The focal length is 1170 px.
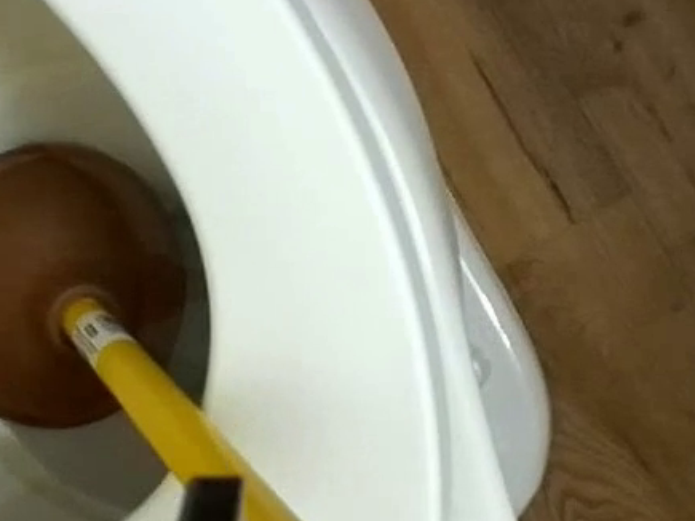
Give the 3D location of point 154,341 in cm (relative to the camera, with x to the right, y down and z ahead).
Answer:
(-9.0, 3.8, 54.3)

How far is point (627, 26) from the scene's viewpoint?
72.5 centimetres

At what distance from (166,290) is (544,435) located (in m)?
0.325

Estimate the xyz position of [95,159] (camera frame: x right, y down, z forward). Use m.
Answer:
(-0.118, -0.047, 0.558)

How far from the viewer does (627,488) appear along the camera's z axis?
0.768 metres

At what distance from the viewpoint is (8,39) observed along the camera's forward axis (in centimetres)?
56.7

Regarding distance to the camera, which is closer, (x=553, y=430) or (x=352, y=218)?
(x=352, y=218)

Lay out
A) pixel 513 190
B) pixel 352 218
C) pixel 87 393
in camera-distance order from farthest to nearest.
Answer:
pixel 513 190
pixel 87 393
pixel 352 218

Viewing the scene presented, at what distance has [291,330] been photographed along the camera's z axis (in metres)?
0.417

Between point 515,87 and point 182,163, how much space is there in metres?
0.376

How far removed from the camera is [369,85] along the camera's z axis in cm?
39.2

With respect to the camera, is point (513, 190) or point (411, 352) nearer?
point (411, 352)

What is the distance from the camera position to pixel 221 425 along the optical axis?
0.428 meters

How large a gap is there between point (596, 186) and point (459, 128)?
0.094 metres

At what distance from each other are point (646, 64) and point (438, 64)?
4.97 inches

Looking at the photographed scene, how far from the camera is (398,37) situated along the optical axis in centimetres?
75.4

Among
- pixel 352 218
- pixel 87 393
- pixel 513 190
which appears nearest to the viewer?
pixel 352 218

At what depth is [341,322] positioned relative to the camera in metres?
0.409

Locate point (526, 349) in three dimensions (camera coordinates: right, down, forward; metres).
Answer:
(0.115, 0.057, 0.750)

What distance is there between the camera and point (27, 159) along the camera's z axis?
551 millimetres

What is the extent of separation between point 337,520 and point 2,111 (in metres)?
0.284

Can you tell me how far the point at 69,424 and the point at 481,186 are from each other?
0.319 metres
